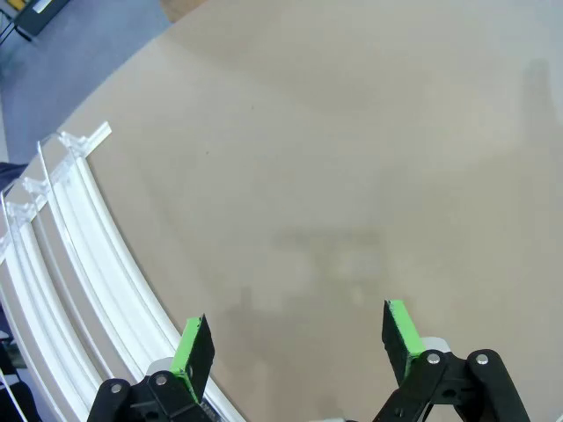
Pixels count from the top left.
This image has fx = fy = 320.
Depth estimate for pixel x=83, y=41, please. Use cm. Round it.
127

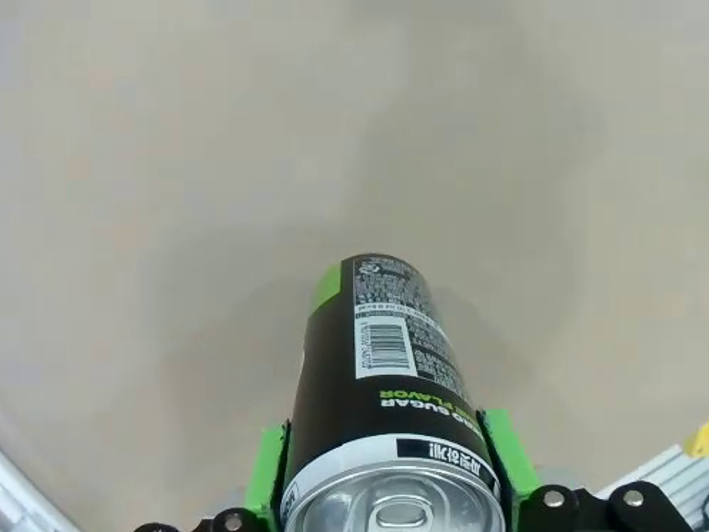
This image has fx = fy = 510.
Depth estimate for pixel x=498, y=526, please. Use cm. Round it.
11

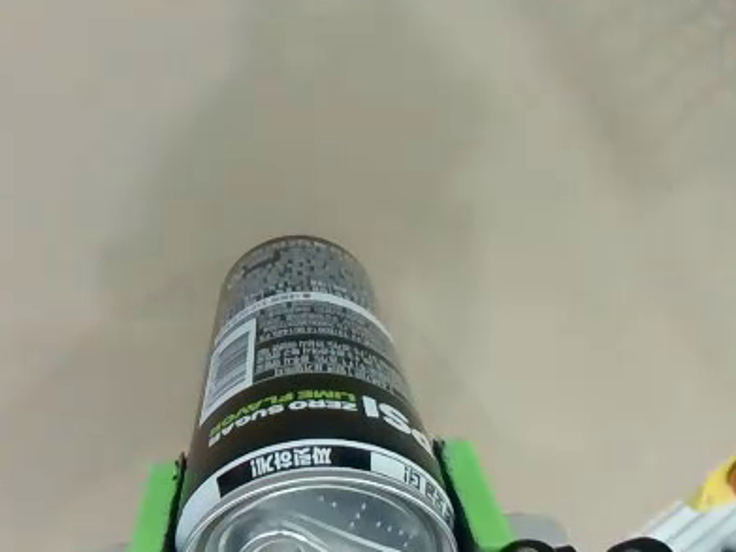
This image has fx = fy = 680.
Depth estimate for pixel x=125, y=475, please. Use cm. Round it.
28

